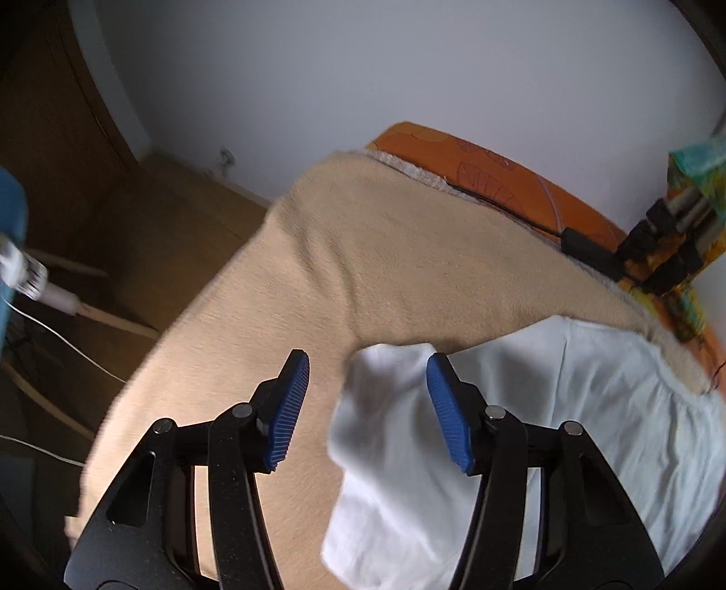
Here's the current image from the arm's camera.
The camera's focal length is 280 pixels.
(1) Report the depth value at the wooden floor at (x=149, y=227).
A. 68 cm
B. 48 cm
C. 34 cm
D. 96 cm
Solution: A.
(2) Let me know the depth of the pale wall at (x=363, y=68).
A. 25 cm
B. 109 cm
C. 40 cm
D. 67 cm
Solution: A.
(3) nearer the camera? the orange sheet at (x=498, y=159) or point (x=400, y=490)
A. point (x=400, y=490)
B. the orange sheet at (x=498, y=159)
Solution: A.
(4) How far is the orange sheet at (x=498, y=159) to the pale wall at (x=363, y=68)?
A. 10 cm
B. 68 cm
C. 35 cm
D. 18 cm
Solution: D.
